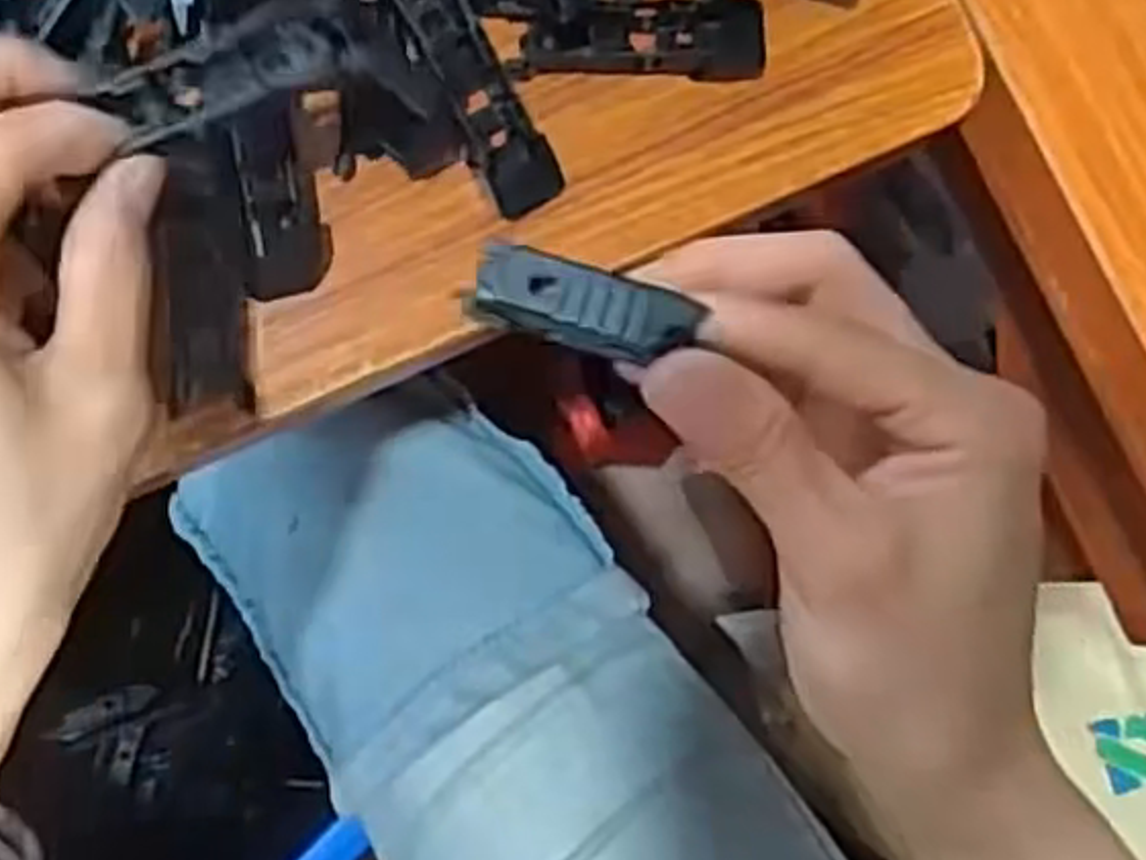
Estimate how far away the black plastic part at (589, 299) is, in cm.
25.4
